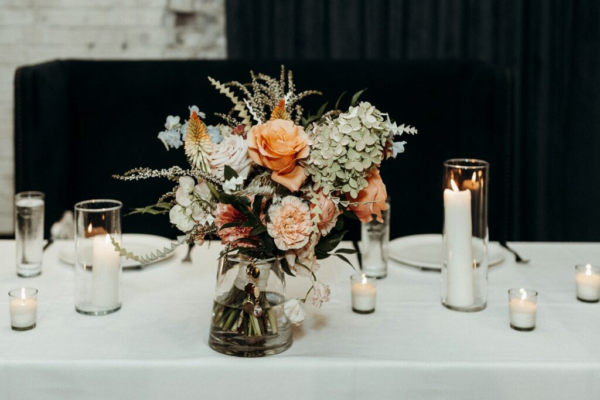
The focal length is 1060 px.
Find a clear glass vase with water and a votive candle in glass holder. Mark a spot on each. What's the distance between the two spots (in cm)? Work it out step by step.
Clear glass vase with water: at (244, 309), depth ≈ 162.2 cm
Votive candle in glass holder: at (98, 256), depth ≈ 177.2 cm
Gap across the image ≈ 26.2 cm
Depth gap = 177.2 - 162.2 = 15.0 cm
Total distance = √(gap across the image² + depth gap²) = √(26.2² + 15.0²) = 30.2 cm
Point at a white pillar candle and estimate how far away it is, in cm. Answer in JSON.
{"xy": [458, 246], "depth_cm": 178.4}
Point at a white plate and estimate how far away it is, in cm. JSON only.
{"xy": [430, 250], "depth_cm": 219.9}
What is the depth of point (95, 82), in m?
2.991
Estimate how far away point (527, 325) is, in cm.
171.3
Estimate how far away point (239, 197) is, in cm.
156.0
